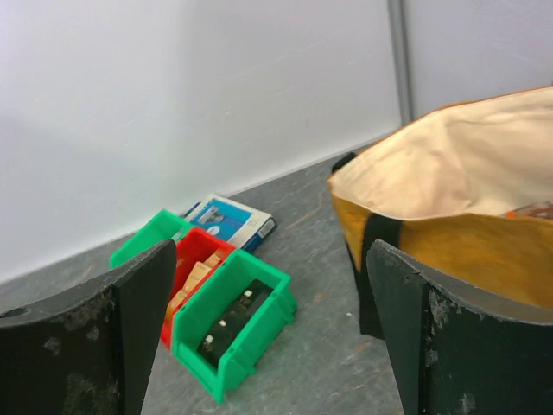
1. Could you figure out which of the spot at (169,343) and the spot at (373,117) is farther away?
the spot at (373,117)
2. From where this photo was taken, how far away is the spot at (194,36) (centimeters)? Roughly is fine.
approx. 61 centimetres
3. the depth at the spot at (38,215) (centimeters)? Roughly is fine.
approx. 79 centimetres
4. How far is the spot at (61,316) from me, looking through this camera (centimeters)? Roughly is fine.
approx. 7 centimetres
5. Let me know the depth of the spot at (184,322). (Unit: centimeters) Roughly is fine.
approx. 49 centimetres
